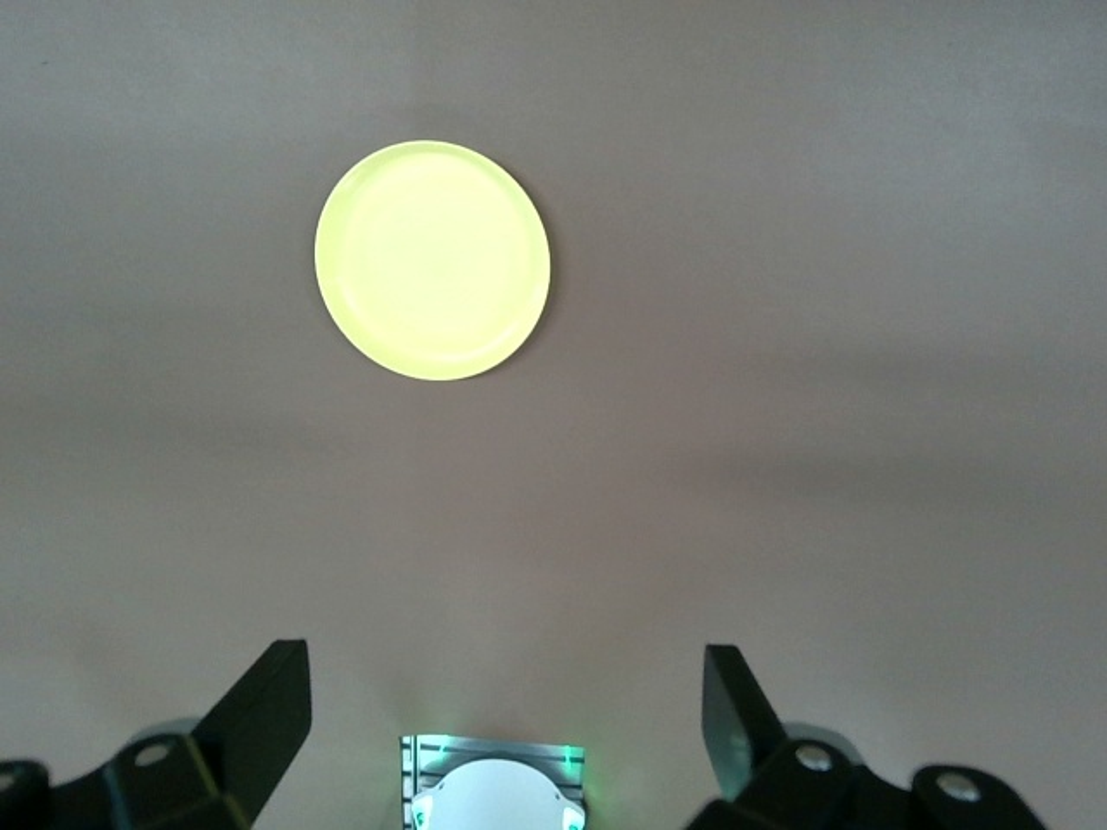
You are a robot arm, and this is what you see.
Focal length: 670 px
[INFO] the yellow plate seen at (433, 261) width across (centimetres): 18.8
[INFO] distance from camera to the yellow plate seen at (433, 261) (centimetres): 54.1
